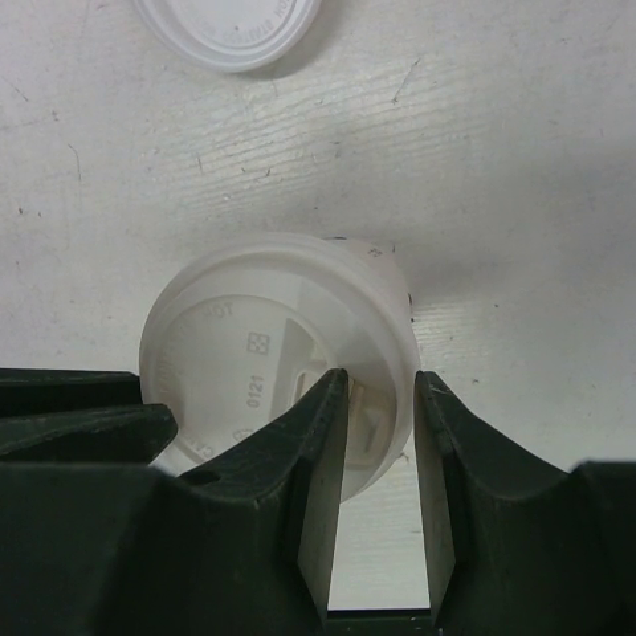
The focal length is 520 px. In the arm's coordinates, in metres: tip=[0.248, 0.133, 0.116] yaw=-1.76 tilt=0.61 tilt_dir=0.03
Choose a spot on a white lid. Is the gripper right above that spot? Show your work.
White lid: at (231, 36)
Where the gripper would land: (379, 381)
Gap right in the picture ≈ -0.085 m
Gap up in the picture ≈ 0.116 m
Picture right, in the arm's axes = (cos(yaw), sin(yaw)) = (cos(-1.76), sin(-1.76)) = (-0.188, -0.982)
Picture up, in the arm's axes = (-sin(yaw), cos(yaw)) = (0.982, -0.188)
Move = gap right × picture right + gap up × picture up = -0.085 × (-0.188, -0.982) + 0.116 × (0.982, -0.188) = (0.130, 0.062) m
Target = tip + move = (0.248, 0.133) + (0.130, 0.062) = (0.378, 0.195) m
Length of the move = √(0.130² + 0.062²) = 0.144 m
Lined up (within 0.02 m)? 0.144 ≥ 0.02, so no
